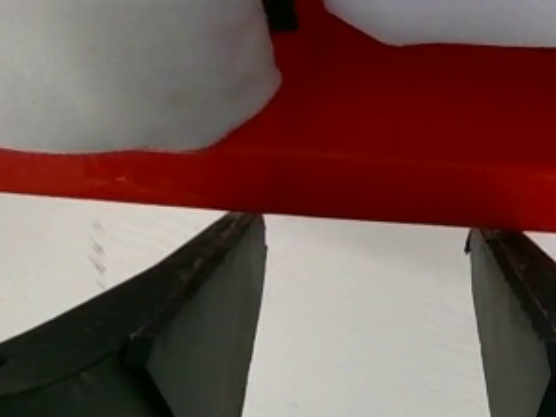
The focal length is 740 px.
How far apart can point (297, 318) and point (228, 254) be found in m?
0.125

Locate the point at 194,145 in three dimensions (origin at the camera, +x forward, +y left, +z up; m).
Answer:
(0.114, 0.012, 0.010)

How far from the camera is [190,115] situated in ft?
0.358

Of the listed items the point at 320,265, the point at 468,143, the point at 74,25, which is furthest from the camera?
the point at 320,265

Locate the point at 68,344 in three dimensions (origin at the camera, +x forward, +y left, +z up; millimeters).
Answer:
(87, 23, -15)

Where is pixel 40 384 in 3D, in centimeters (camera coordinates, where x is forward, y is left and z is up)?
(6.9, 2.0, -1.5)

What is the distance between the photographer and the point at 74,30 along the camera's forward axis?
0.330 feet

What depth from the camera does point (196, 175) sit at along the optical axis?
12.9 cm

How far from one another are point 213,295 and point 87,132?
0.098ft

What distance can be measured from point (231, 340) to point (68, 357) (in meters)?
0.046

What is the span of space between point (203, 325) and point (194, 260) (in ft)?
0.039

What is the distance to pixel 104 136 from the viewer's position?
0.110 meters

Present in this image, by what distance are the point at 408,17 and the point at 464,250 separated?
13.2 cm

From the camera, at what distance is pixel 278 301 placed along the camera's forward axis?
240mm

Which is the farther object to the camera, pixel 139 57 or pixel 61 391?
pixel 139 57

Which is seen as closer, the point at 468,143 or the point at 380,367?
the point at 468,143

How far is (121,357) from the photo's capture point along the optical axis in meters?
0.082

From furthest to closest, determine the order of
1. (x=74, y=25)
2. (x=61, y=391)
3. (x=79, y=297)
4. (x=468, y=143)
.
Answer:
(x=79, y=297), (x=468, y=143), (x=74, y=25), (x=61, y=391)

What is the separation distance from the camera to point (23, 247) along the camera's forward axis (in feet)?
0.808

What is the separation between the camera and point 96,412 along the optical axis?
0.073m

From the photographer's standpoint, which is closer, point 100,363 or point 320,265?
point 100,363

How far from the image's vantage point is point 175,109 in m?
0.108

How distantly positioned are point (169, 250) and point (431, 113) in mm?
127
